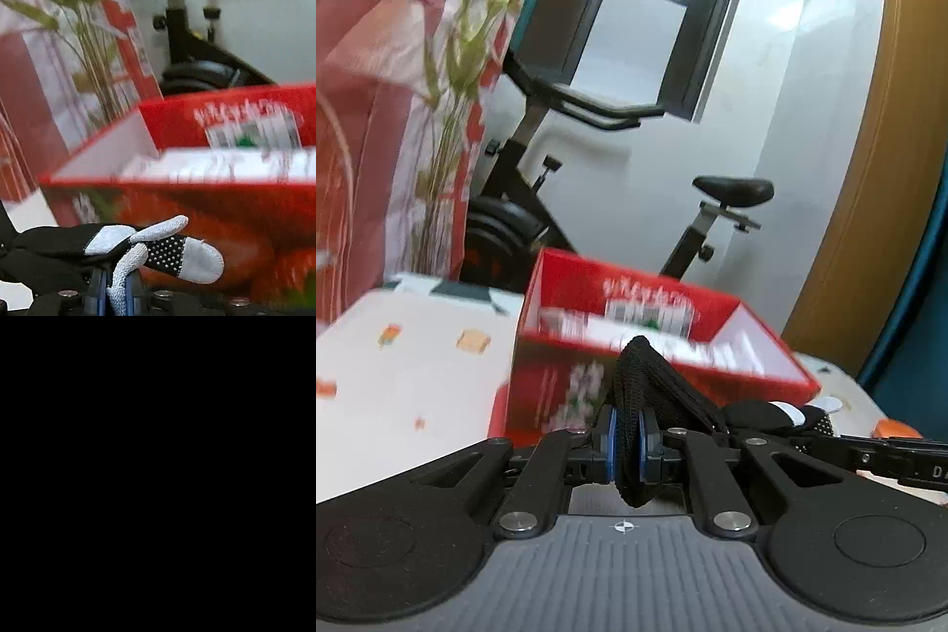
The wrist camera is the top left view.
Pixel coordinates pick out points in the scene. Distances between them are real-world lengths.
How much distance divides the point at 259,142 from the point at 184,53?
2.197 ft

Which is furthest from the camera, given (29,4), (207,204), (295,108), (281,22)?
(281,22)

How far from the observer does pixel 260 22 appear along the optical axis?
1143 millimetres

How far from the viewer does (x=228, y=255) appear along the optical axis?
0.275m

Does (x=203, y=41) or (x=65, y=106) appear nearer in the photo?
(x=65, y=106)

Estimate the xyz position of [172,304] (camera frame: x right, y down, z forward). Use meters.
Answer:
(0.005, 0.040, 0.089)

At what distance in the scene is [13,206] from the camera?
62.9 cm

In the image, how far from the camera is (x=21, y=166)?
25.55 inches

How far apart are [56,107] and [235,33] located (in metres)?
0.778

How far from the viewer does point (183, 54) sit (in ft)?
3.452

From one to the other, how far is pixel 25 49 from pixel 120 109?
12.14 inches

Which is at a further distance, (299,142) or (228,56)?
(228,56)

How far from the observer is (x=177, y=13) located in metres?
0.995

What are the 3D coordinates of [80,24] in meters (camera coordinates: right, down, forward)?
(-0.177, -0.325, 0.782)

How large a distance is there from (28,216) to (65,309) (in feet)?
1.761

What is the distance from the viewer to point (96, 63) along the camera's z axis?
824 millimetres

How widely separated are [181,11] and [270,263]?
898mm

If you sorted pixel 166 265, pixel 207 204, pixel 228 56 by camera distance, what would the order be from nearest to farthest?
pixel 166 265, pixel 207 204, pixel 228 56

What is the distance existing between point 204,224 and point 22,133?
49.4cm

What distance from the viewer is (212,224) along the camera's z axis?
0.267m

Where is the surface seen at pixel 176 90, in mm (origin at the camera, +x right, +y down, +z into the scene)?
(63, -216, 1102)

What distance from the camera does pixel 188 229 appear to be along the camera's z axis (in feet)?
0.923
